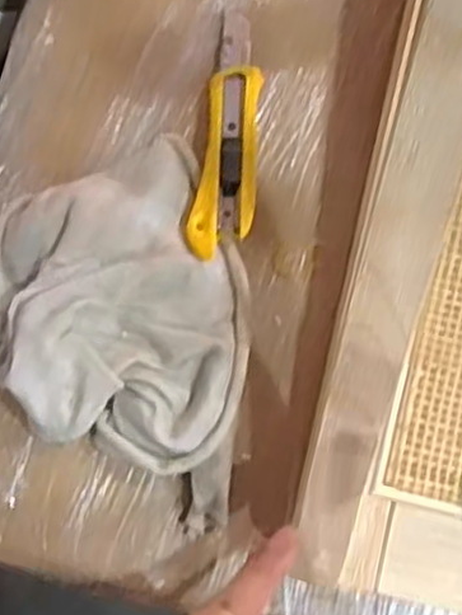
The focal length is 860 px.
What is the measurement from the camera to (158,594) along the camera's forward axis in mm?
485

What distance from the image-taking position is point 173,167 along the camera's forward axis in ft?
1.730

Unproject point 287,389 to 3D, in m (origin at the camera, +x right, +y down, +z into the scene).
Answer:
(0.033, 0.048, 0.512)

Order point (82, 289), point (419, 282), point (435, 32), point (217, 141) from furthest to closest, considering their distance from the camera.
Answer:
point (217, 141)
point (82, 289)
point (419, 282)
point (435, 32)

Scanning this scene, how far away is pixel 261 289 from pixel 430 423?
0.126m

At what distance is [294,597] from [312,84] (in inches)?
12.50

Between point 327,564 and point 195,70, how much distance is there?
0.316 metres

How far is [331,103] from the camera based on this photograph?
0.558m

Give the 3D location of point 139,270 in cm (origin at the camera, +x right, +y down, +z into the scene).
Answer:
(-5.2, -2.1, 48.3)

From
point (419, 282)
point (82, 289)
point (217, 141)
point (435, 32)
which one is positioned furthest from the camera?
point (217, 141)

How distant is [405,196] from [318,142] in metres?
0.179

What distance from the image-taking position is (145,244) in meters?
0.492

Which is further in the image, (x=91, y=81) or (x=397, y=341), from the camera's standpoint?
(x=91, y=81)

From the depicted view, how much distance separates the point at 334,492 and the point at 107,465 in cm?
13.3

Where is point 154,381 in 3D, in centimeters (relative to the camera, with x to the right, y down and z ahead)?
(-4.3, 4.2, 48.2)

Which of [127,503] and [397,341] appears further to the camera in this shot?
[127,503]

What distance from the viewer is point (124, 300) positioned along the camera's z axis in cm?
47.5

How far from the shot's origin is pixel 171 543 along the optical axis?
0.489m

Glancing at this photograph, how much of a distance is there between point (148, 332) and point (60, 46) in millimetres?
210

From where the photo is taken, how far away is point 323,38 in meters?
0.570

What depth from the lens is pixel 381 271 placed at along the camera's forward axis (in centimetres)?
40.3

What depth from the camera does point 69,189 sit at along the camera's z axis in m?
0.495
